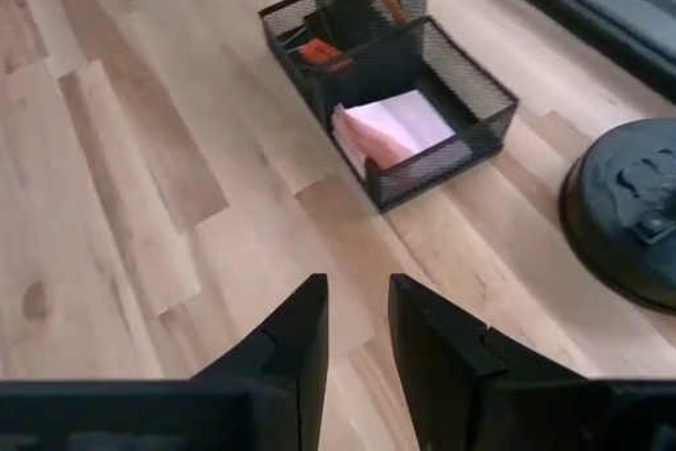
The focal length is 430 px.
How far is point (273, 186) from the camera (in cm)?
32.4
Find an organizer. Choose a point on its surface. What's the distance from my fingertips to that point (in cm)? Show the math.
Where the fingertips would meet: at (367, 291), depth ~ 10.9 cm
Organizer: at (402, 58), depth ~ 33.6 cm
Forward = object depth - fingertip depth = 33.6 - 10.9 = 22.7 cm
Right of the fingertips ~ 5.0 cm
Down from the fingertips ~ -14.5 cm
Straight-line distance = sqrt(forward**2 + right**2 + down**2) = sqrt(22.7**2 + 5.0**2 + (-14.5)**2) = 27.4 cm
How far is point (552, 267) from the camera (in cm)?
27.1
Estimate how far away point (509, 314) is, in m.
0.26
